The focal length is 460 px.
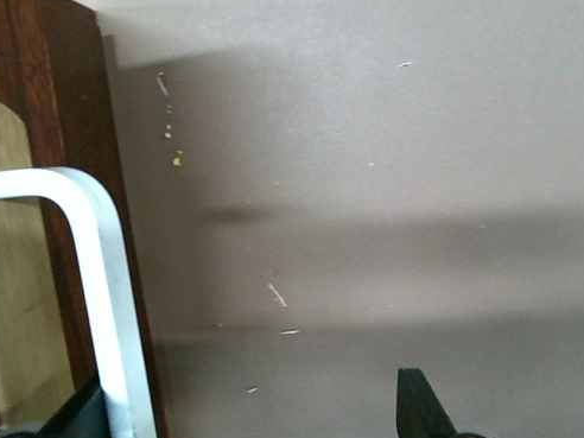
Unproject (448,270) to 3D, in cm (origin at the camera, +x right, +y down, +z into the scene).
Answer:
(8.7, 2.8, 25.6)

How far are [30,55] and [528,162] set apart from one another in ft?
0.762

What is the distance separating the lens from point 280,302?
279 millimetres

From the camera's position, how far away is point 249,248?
0.277m

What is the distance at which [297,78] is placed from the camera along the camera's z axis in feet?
0.830

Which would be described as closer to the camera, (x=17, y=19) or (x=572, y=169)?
(x=17, y=19)

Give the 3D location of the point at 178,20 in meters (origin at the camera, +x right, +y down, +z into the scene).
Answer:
(-0.065, -0.114, 0.260)

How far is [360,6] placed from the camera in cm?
24.0

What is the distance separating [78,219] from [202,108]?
0.506 feet

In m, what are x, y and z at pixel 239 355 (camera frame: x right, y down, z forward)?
(-0.033, 0.086, 0.292)

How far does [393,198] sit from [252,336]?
0.121 meters

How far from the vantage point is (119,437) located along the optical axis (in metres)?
0.133

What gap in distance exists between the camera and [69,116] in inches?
9.06

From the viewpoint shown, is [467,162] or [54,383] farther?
[467,162]

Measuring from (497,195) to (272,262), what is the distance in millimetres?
131

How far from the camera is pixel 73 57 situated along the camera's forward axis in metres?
0.238

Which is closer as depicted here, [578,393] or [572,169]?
[572,169]

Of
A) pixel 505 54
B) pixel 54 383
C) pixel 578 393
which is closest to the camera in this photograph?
pixel 54 383

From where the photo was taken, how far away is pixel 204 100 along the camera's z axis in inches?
10.47

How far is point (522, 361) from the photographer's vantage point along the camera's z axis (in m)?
0.257

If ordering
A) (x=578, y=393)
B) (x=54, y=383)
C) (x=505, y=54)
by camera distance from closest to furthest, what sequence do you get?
(x=54, y=383), (x=505, y=54), (x=578, y=393)

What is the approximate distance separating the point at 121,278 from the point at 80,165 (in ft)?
0.418

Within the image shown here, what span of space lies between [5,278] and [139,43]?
0.575ft
